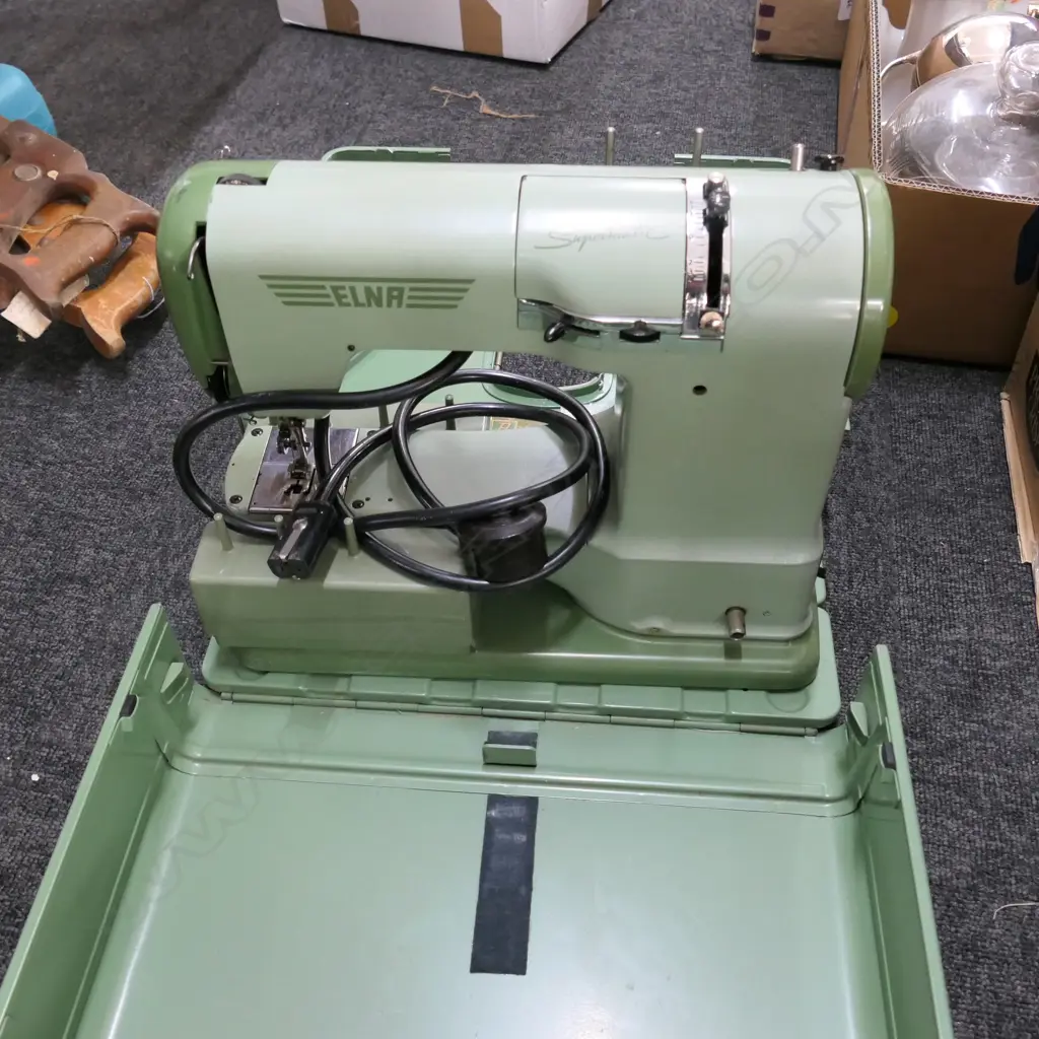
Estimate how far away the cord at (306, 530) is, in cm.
64.2
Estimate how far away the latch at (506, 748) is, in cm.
65.8
